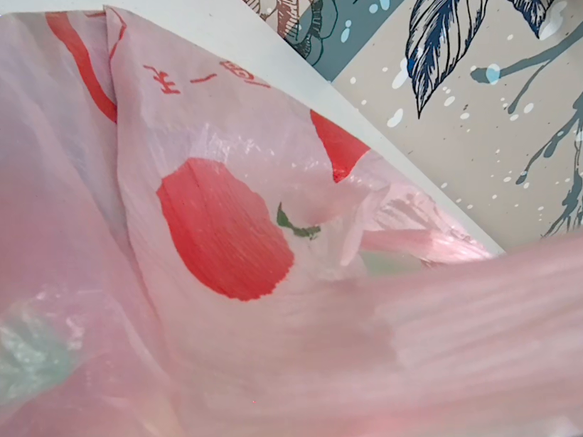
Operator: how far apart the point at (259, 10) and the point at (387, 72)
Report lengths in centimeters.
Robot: 18.7 centimeters
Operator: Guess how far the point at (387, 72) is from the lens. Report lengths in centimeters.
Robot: 67.6 centimeters
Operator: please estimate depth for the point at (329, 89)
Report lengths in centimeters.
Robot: 64.3 centimeters
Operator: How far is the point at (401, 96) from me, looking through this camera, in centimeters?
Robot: 70.3 centimeters
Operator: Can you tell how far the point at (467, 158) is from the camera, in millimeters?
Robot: 794 millimeters
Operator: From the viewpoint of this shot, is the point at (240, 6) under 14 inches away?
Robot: No
